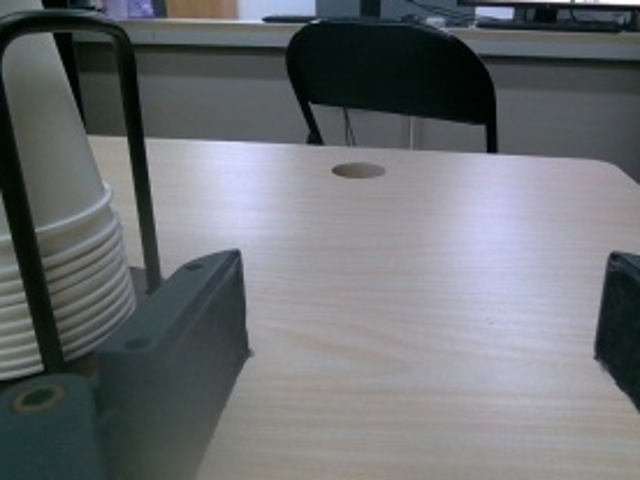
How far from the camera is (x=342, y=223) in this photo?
348 millimetres

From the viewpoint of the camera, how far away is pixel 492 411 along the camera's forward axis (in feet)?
0.60

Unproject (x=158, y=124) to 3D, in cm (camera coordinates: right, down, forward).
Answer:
(-52.0, -37.8, 171.8)

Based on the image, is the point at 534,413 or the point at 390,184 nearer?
the point at 534,413

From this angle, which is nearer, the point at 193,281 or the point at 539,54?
the point at 193,281

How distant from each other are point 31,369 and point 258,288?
108 millimetres

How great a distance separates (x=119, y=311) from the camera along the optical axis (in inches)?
8.40

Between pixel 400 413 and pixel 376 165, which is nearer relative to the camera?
pixel 400 413

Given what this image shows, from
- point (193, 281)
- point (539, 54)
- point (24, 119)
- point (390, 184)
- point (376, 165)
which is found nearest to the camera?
point (193, 281)

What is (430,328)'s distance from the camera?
232mm

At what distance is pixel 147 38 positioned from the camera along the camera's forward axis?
1650 millimetres

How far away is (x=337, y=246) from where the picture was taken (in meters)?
0.32

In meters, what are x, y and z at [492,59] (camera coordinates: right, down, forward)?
(0.505, -0.529, 1.431)

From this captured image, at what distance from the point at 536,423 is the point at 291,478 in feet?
0.29

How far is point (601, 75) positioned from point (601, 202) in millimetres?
1222

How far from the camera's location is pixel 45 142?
0.585 feet

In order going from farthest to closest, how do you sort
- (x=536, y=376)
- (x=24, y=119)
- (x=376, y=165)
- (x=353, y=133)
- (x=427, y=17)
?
(x=427, y=17)
(x=353, y=133)
(x=376, y=165)
(x=536, y=376)
(x=24, y=119)

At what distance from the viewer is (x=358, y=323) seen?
0.24 metres

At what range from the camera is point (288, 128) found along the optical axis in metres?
1.60

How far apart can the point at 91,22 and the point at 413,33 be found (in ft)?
2.50

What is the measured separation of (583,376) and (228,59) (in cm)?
155.5

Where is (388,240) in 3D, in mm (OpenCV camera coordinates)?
(45, 0, 323)

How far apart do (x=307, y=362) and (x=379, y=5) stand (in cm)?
189.3
